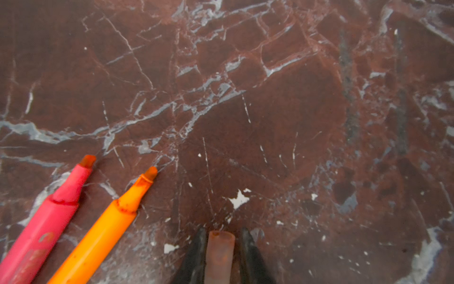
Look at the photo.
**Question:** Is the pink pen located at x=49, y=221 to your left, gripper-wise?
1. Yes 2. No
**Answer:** 1. Yes

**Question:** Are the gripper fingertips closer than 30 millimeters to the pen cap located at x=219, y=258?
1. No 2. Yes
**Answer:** 2. Yes

